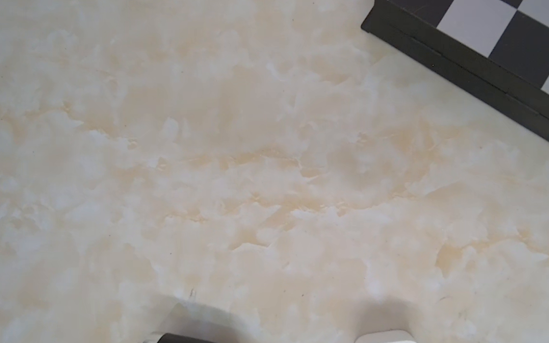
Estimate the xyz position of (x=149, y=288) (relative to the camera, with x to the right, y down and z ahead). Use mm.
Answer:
(-88, 79, 233)

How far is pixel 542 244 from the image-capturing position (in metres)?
0.195

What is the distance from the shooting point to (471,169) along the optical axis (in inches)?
8.45

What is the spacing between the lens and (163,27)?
28.0 cm

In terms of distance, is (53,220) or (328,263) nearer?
(328,263)

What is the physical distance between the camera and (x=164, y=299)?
0.751 ft

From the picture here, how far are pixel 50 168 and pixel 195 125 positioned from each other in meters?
0.116

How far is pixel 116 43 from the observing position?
0.930ft

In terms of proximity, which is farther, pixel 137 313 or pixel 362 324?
pixel 137 313

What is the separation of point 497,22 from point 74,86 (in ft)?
1.000

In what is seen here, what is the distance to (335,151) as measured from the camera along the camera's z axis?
0.234 meters

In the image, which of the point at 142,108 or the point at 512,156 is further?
the point at 142,108

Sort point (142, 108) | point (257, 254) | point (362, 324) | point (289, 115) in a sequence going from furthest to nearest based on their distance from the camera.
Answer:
1. point (142, 108)
2. point (289, 115)
3. point (257, 254)
4. point (362, 324)

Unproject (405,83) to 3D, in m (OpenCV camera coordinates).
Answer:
(0.097, -0.060, 0.237)

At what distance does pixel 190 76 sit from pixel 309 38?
0.312 feet

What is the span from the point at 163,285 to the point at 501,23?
27.3 cm

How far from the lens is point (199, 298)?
22.5 cm

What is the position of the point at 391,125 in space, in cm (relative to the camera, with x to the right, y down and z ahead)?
(8.5, -3.1, 23.1)

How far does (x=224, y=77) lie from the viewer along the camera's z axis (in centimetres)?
26.2

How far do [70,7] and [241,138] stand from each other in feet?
0.592

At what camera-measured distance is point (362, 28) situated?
0.822ft

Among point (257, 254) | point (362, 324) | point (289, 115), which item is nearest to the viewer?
point (362, 324)

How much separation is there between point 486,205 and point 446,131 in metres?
0.055
